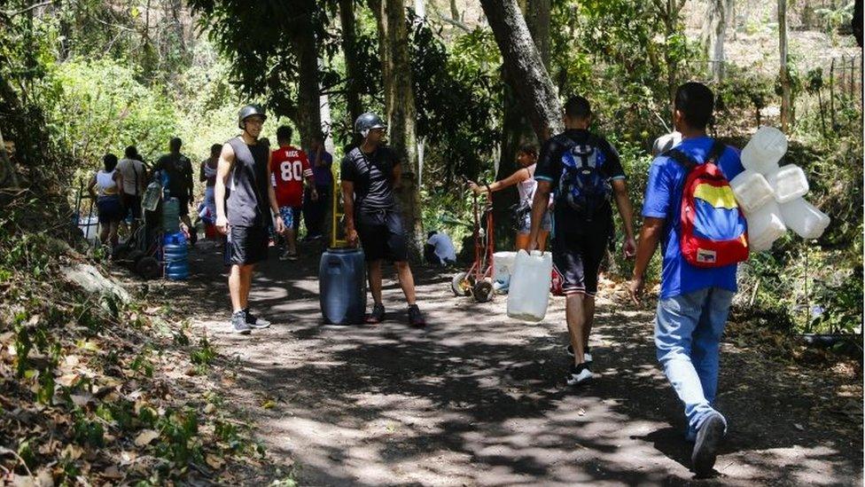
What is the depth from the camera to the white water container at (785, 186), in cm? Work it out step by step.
Opposite edges: (772, 188), (806, 176)
Physical size parallel to the image plane: about 19.2 cm
Apparent size = sqrt((806 - 772)^2 + (188 - 176)^2) = 36 px
Focal length: about 1100 px
Distance = focal length * physical size / apparent size = 1100 * 19.2 / 36 = 586.7 cm
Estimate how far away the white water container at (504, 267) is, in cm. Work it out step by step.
Opposite edges: (510, 251), (501, 284)
Physical size parallel to the image plane: about 36.6 cm
Apparent size = sqrt((510 - 501)^2 + (284 - 251)^2) = 34 px
Distance = focal length * physical size / apparent size = 1100 * 36.6 / 34 = 1184.1 cm
